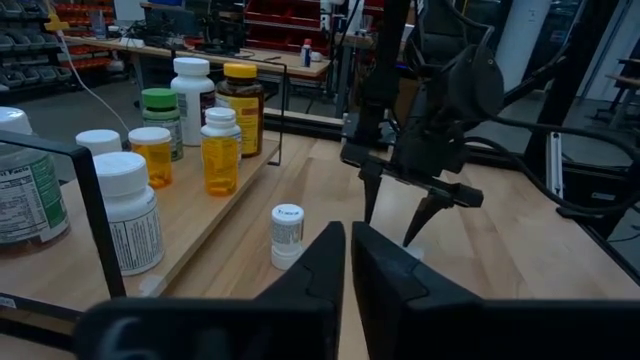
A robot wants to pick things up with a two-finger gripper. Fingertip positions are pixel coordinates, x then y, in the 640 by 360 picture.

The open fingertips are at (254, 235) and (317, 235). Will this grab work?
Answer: Yes

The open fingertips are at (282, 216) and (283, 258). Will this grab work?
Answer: Yes

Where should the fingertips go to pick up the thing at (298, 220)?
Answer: [[261, 233], [311, 236]]

